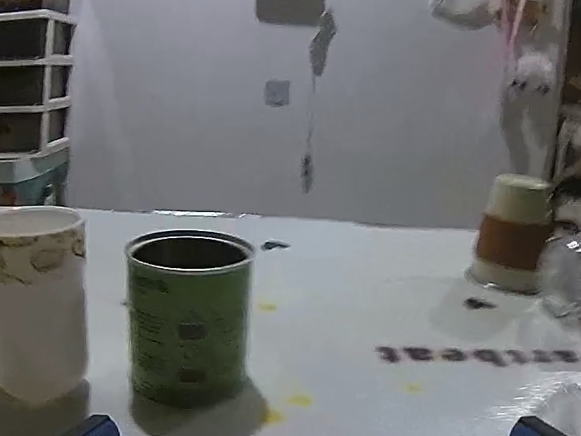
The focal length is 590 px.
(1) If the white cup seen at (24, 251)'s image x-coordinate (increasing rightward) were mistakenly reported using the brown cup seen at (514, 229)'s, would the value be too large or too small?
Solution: Too large
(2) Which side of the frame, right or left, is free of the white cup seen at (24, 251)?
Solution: Right
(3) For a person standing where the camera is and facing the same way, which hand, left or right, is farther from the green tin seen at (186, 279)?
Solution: Right
